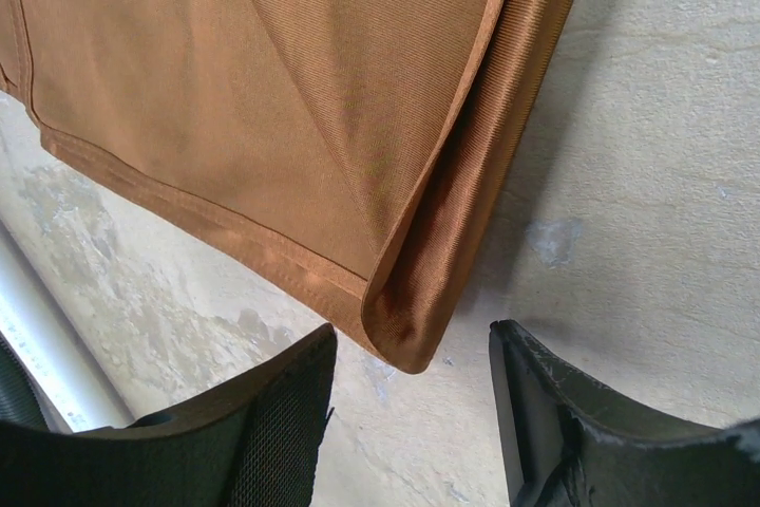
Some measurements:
does the tool need to go right to center on the white pipe
Return JSON. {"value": false}
does the tool need to go right to center on the black hose
Return JSON. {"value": false}
does the tool need to go right to center on the cloth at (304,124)
Return JSON. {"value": false}
